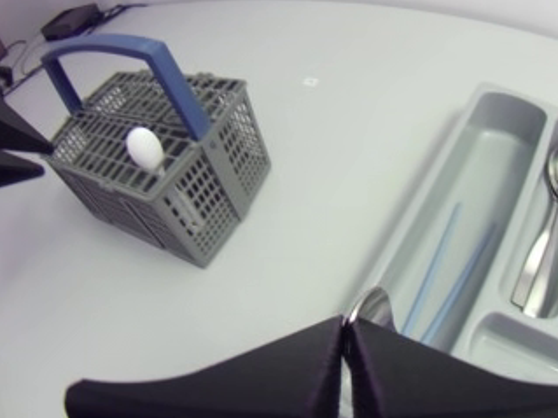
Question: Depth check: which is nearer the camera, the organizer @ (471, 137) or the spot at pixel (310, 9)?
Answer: the organizer @ (471, 137)

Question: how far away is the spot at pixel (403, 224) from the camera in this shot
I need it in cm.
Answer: 30.7 centimetres

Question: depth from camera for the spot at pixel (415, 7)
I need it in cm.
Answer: 63.3 centimetres

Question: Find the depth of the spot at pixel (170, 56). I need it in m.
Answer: 0.274 metres

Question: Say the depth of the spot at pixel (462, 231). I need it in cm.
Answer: 34.0 centimetres

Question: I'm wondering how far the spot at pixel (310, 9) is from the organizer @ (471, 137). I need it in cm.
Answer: 46.0 centimetres

